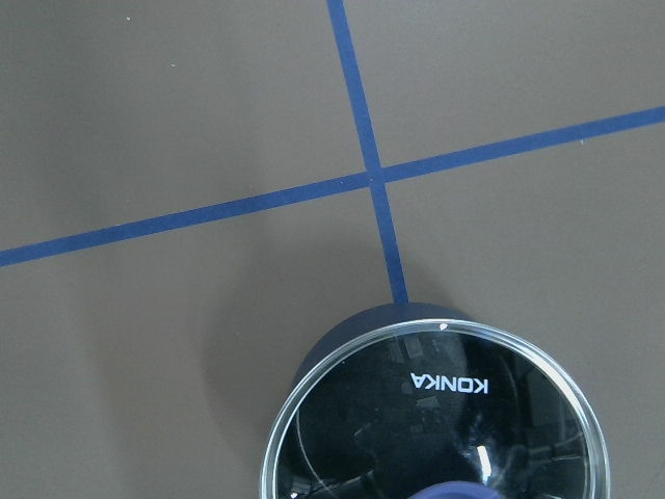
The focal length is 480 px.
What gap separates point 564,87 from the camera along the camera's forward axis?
316 millimetres

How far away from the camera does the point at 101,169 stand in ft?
1.045

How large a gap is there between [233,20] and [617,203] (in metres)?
0.281

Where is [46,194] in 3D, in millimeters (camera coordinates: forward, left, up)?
(319, 190, 38)

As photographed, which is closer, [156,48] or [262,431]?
[156,48]

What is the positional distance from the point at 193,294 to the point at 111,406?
97mm

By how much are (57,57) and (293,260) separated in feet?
0.663

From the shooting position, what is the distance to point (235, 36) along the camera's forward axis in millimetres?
312

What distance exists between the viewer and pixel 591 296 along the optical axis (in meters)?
0.327

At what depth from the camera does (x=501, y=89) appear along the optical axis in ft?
1.037

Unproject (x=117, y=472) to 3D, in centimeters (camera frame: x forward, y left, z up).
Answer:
(33.5, 14.9, -15.4)

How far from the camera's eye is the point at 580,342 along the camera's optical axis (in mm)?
330

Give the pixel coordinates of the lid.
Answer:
(435, 426)

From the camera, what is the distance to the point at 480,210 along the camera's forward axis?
322mm

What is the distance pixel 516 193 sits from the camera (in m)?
0.321

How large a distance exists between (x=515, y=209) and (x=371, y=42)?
0.145 m
